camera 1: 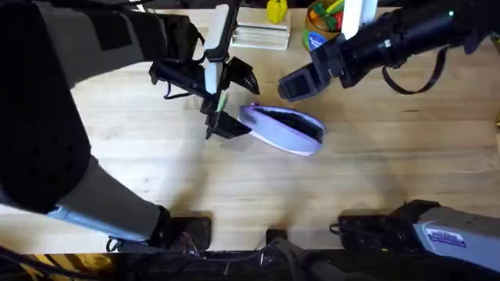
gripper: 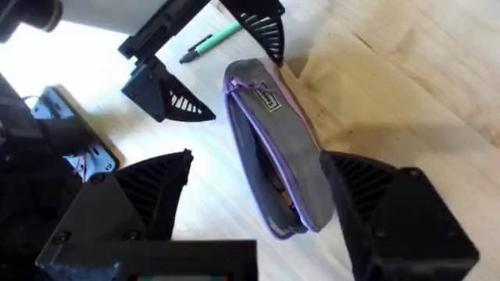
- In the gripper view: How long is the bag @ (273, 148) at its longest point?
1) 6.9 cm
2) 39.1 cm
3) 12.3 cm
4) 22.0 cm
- 4
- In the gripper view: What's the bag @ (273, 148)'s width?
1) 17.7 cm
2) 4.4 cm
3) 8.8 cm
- 3
